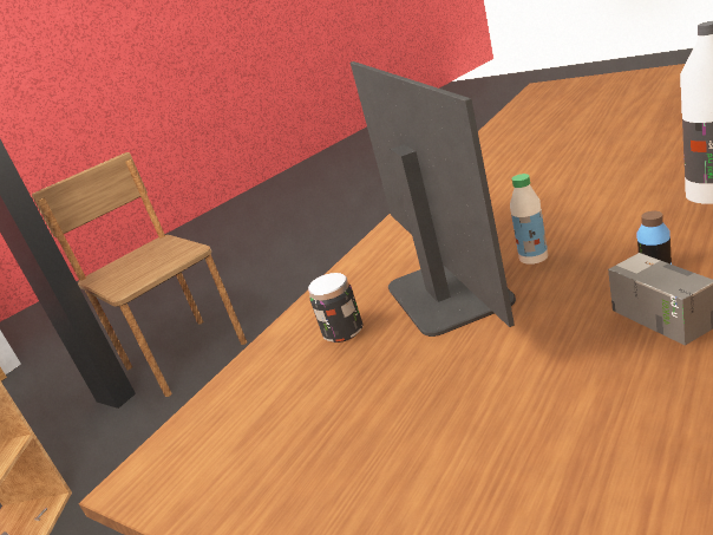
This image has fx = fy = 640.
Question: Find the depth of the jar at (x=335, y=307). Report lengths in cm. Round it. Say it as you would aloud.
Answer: One hundred seven centimetres

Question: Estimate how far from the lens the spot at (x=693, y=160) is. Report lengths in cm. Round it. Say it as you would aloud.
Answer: One hundred sixteen centimetres

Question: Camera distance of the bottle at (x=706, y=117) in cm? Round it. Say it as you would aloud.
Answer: One hundred eleven centimetres

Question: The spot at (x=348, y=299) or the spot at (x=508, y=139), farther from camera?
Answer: The spot at (x=508, y=139)

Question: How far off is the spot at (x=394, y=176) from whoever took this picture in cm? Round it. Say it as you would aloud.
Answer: One hundred nineteen centimetres

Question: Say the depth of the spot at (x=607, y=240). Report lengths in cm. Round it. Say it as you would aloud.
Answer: One hundred seventeen centimetres

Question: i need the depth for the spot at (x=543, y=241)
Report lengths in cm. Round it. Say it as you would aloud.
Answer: One hundred fifteen centimetres

